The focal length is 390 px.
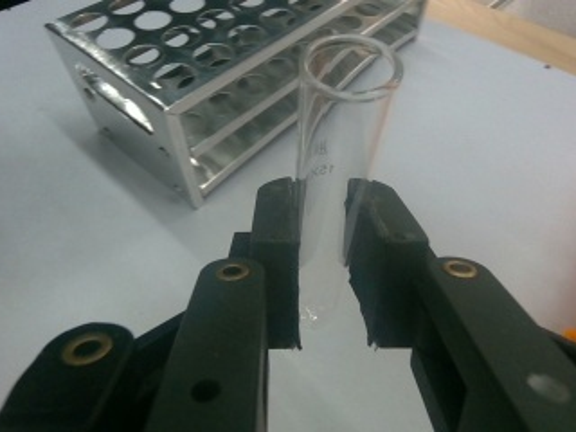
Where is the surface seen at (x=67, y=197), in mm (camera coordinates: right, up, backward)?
(-130, 11, -233)

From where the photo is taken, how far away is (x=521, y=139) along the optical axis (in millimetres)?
260

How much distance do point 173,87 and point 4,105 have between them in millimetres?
185

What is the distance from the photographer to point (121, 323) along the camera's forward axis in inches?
7.42

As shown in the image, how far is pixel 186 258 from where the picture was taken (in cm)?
20.9

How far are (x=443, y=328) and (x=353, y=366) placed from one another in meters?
0.12

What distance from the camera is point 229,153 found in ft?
0.74

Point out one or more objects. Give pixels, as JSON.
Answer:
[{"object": "clear glass test tube", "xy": [337, 162]}]

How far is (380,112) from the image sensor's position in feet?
0.23

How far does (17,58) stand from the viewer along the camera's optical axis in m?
0.31

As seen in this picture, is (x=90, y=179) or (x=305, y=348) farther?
(x=90, y=179)

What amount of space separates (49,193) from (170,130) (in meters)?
0.11

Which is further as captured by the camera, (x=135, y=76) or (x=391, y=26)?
(x=391, y=26)

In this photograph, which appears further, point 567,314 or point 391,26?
point 391,26

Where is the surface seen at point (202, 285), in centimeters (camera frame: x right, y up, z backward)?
(-1.5, -1.2, -7.0)

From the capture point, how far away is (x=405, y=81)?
0.30m

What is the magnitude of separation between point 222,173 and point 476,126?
0.18 m

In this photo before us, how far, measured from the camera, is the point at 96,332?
0.201 ft
